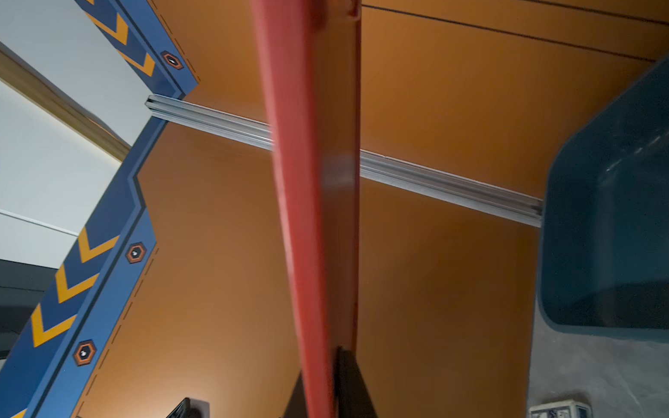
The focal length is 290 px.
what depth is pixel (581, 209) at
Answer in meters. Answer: Maybe 0.414 meters.
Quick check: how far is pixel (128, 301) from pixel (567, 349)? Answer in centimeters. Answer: My estimate is 78.7 centimeters.
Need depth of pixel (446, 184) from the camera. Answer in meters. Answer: Roughly 0.639 meters from the viewpoint.
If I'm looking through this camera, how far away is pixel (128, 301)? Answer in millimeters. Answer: Pixel (128, 301) sits about 608 millimeters away.
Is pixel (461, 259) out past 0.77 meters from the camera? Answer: No.
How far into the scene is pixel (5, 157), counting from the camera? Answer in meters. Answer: Pixel (5, 157) sits about 1.276 meters away.
